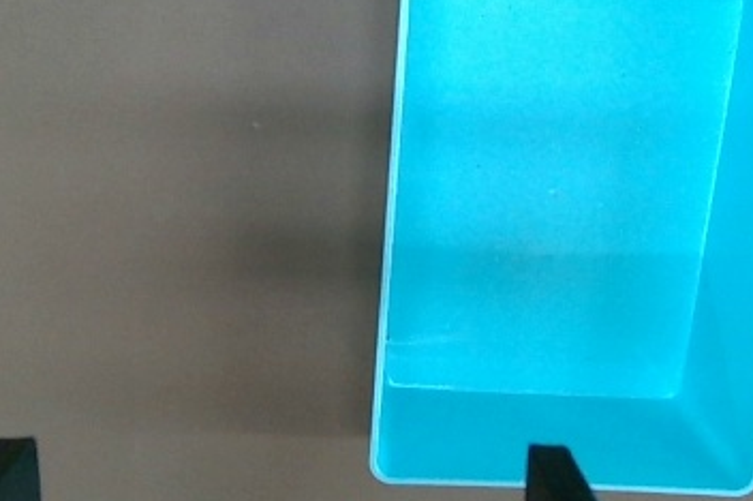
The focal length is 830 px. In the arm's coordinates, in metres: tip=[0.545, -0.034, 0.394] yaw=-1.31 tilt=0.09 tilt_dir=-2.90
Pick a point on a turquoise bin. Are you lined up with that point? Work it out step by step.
Turquoise bin: pixel (612, 116)
Where the gripper would land: (323, 132)
Gap right in the picture ≈ 0.193 m
Gap up in the picture ≈ 0.009 m
Picture right, in the arm's axes = (cos(yaw), sin(yaw)) = (cos(-1.31), sin(-1.31)) = (0.258, -0.966)
Picture up, in the arm's axes = (-sin(yaw), cos(yaw)) = (0.966, 0.258)
Move = gap right × picture right + gap up × picture up = 0.193 × (0.258, -0.966) + 0.009 × (0.966, 0.258) = (0.058, -0.184) m
New position = tip + move = (0.545, -0.034) + (0.058, -0.184) = (0.603, -0.218) m
Length of the move = √(0.058² + (-0.184)²) = 0.193 m
Lined up (within 0.02 m)? 0.193 ≥ 0.02, so no
